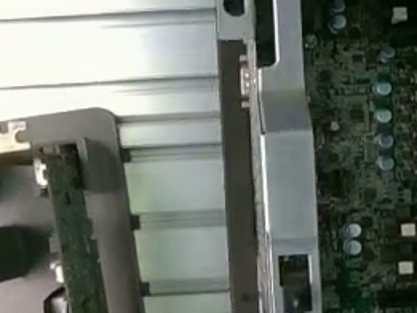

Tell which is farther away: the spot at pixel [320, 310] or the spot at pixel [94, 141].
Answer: spot at pixel [94, 141]
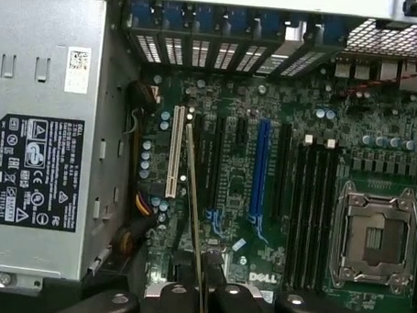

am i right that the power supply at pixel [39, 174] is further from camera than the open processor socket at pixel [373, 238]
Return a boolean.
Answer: false
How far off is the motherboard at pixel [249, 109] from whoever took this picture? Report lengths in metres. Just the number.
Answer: 0.353
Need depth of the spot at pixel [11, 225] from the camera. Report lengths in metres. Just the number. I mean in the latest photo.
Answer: 0.200
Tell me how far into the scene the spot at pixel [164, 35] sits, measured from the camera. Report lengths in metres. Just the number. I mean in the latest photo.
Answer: 0.247
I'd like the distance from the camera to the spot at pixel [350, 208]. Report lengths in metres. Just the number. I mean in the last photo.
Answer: 0.356
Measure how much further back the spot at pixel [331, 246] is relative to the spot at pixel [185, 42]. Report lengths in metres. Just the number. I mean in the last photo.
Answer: 0.097
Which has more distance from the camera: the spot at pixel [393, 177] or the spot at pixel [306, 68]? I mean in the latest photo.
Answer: spot at pixel [393, 177]
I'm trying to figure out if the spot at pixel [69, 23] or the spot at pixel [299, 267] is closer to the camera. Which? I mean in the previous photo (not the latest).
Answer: spot at pixel [299, 267]
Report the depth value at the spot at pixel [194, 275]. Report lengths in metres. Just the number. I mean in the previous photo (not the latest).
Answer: 0.370
